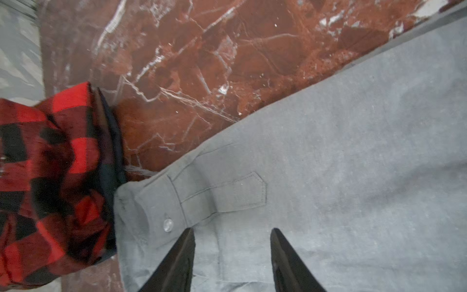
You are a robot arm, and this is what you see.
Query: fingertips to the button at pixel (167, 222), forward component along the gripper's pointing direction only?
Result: Around 0.062 meters forward.
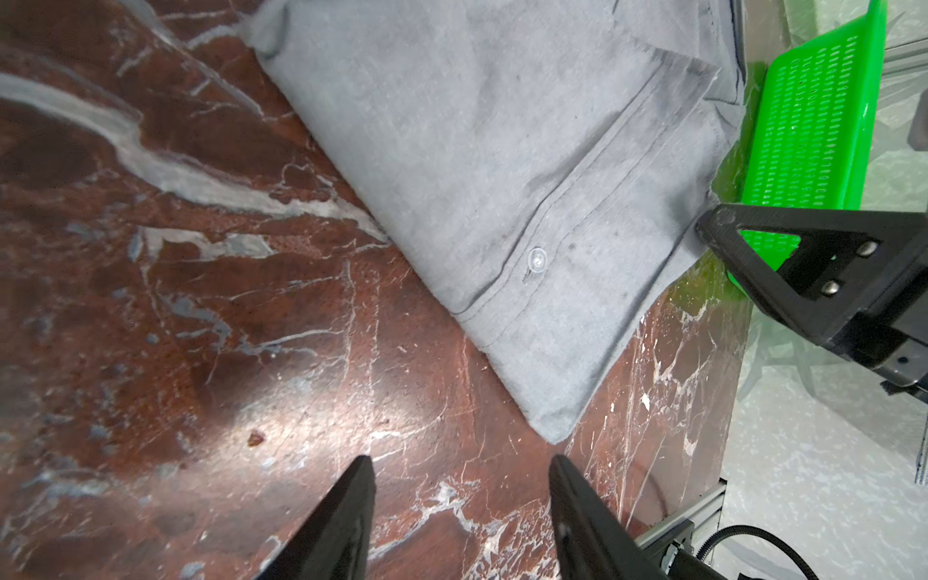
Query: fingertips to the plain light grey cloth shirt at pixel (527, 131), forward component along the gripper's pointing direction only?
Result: Around 0.100 meters forward.
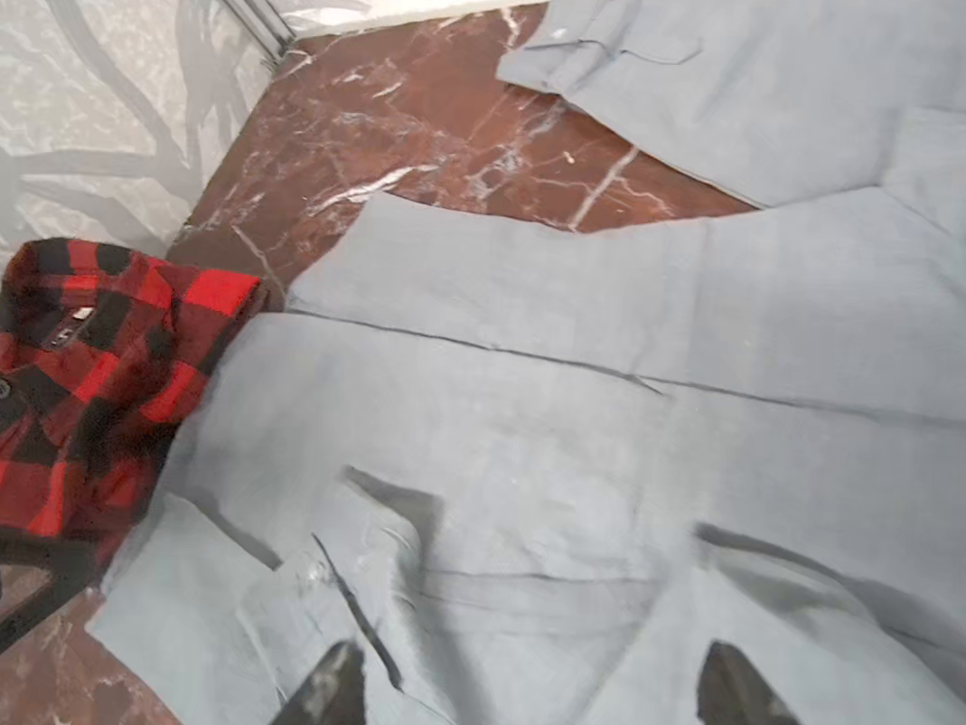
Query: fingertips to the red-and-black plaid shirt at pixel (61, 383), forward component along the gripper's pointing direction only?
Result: Around 0.286 meters forward.
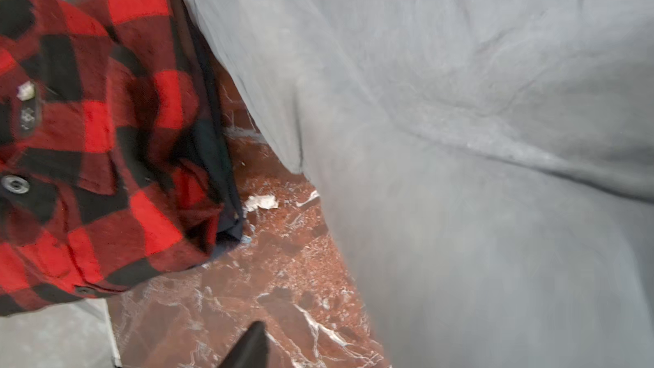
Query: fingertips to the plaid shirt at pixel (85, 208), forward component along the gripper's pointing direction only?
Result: Around 0.108 meters forward.
